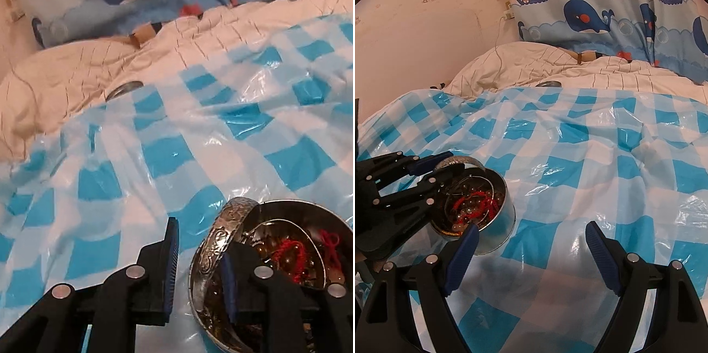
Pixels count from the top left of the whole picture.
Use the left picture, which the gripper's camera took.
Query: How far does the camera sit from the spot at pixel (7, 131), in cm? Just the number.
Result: 51.2
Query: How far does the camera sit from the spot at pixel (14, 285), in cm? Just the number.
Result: 19.4
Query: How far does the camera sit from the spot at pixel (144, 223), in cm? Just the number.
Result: 23.5
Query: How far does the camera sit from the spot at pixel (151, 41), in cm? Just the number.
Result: 73.2
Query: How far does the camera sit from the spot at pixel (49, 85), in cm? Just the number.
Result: 67.1
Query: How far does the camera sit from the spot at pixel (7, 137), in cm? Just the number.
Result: 51.0
